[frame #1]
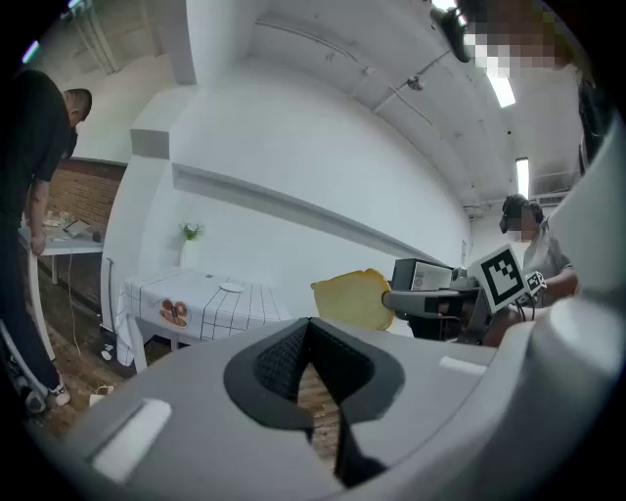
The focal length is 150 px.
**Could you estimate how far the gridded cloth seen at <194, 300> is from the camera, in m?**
About 0.52 meters.

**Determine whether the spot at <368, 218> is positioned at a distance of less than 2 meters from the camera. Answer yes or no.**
Yes.

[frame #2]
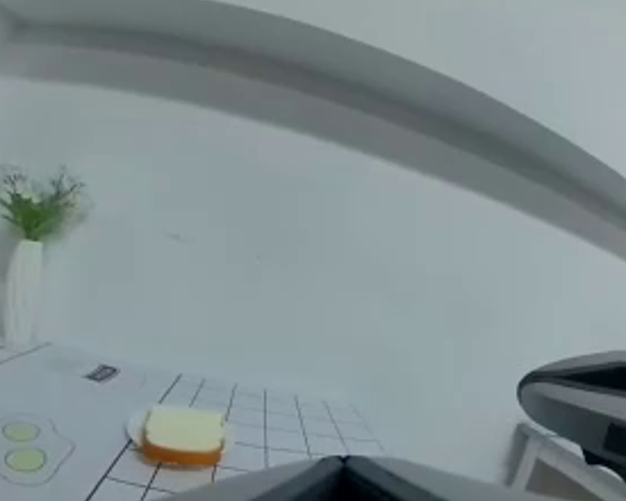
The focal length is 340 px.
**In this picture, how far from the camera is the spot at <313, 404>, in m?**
About 0.69 meters.

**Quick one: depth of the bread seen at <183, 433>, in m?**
About 0.41 meters.

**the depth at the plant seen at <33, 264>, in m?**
About 0.60 meters.

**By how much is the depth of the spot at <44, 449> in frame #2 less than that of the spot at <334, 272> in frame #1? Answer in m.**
1.10 meters.

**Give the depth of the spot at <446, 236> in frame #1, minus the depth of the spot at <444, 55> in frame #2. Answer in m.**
1.47 meters.

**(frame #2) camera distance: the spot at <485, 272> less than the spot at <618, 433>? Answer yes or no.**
No.

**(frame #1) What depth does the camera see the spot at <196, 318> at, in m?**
About 0.48 meters.

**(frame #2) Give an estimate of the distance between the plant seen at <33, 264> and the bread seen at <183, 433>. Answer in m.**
About 0.48 meters.

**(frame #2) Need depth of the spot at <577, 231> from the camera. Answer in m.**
About 0.87 meters.

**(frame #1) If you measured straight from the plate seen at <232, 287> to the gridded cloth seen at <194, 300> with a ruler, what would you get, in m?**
About 0.33 meters.

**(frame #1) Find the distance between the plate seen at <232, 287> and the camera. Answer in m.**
About 0.86 meters.

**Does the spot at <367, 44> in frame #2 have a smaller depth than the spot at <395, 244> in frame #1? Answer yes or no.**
Yes.

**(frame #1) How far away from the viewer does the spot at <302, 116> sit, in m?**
About 1.10 meters.

